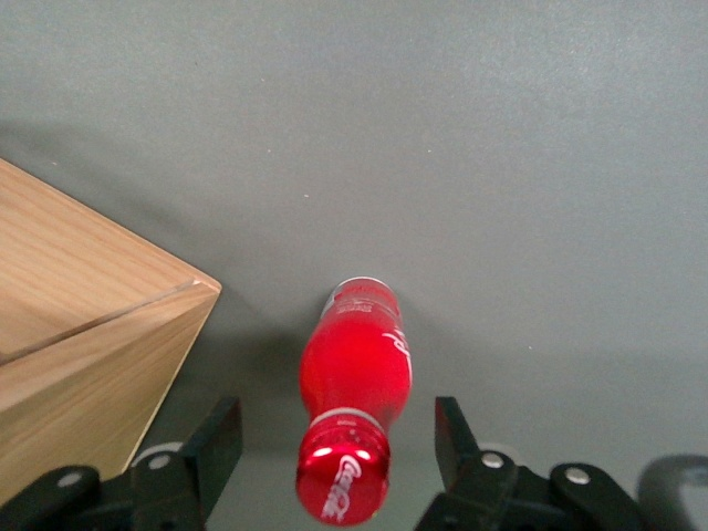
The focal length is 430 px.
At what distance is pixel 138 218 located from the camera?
296mm

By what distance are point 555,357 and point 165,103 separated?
32.4 centimetres

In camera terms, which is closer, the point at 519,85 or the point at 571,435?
the point at 519,85

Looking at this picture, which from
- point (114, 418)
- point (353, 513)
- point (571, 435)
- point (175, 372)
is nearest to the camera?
point (353, 513)

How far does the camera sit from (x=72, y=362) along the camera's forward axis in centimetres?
14.5

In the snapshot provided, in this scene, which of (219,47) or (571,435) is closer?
(219,47)

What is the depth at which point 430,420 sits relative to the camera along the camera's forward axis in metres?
0.318

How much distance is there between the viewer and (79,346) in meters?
0.154

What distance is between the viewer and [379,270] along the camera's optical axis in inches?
11.78

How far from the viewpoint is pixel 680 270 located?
29.6 cm

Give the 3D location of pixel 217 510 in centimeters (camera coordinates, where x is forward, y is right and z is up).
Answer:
(33.5, -11.2, -19.4)

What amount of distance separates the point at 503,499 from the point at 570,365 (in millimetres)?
257

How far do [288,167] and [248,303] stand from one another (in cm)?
10.0

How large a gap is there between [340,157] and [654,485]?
1.121 ft

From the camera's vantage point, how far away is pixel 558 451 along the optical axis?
0.321m

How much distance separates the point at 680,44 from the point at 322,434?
0.323 m

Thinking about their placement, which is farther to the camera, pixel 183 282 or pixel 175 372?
pixel 175 372

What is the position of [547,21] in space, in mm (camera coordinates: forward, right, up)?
(269, 120, 156)

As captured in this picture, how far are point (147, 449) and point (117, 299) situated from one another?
18.5 centimetres

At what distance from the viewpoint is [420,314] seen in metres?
0.304

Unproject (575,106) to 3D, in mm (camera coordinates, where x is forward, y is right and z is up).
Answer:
(278, 143, 105)

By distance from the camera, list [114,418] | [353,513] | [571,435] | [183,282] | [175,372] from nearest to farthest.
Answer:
[353,513]
[114,418]
[183,282]
[175,372]
[571,435]

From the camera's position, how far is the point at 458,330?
305 mm
